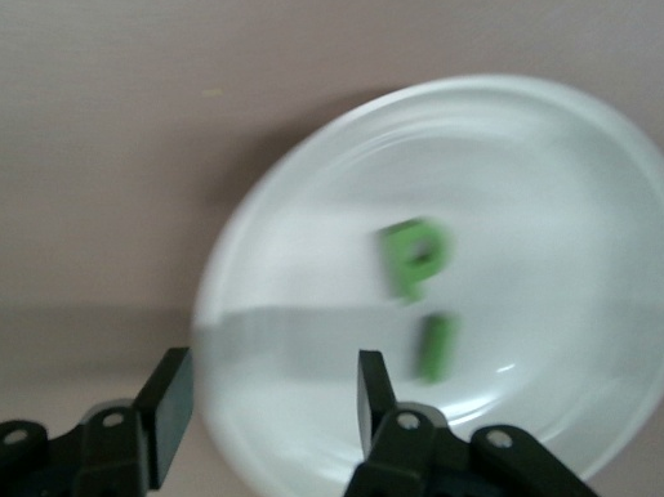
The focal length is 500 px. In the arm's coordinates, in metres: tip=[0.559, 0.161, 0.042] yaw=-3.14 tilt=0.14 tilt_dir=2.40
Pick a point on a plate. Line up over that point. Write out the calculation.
Plate: at (539, 180)
Spot straight below the gripper: (272, 322)
Gap right in the picture ≈ 0.109 m
Gap up in the picture ≈ 0.056 m
Picture right, in the arm's axes = (cos(yaw), sin(yaw)) = (cos(-3.14), sin(-3.14)) = (-1.000, -0.002)
Picture up, in the arm's axes = (-sin(yaw), cos(yaw)) = (0.002, -1.000)
Move = gap right × picture right + gap up × picture up = 0.109 × (-1.000, -0.002) + 0.056 × (0.002, -1.000) = (-0.109, -0.056) m
Target = tip + move = (0.559, 0.161) + (-0.109, -0.056) = (0.450, 0.105) m
Length of the move = √((-0.109)² + (-0.056)²) = 0.123 m
Lined up already (within 0.02 m)? 0.123 ≥ 0.02, so no
